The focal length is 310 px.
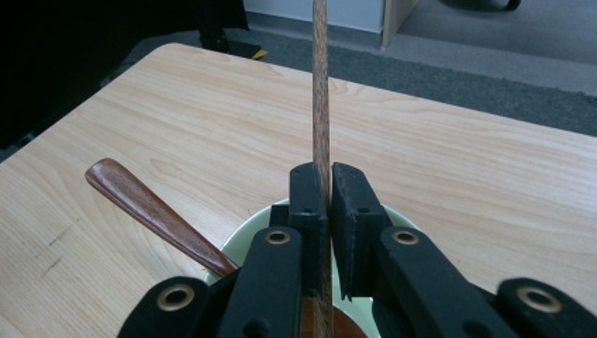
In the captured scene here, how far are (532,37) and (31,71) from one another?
1940mm

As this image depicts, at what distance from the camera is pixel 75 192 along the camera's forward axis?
0.29 m

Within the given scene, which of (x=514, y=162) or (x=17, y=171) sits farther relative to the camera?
(x=17, y=171)

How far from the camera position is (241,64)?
1.280 feet

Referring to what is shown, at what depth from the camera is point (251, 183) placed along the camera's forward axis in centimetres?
27.1

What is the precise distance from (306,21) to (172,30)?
0.64 metres

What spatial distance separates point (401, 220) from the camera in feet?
0.51

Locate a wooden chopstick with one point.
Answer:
[321,85]

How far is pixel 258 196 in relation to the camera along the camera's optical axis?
0.857 feet

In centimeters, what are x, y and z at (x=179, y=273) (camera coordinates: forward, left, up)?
(22.7, 8.8, -7.8)

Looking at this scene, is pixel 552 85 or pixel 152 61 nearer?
pixel 152 61

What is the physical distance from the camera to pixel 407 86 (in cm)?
122.7

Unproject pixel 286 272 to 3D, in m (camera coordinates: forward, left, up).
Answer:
(0.060, 0.002, -0.020)

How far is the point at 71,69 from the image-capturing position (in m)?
1.11

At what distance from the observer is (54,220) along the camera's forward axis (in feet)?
0.90

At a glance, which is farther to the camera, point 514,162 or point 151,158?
point 151,158

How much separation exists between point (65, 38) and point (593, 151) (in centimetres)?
136.8

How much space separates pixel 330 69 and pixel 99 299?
1.29 metres
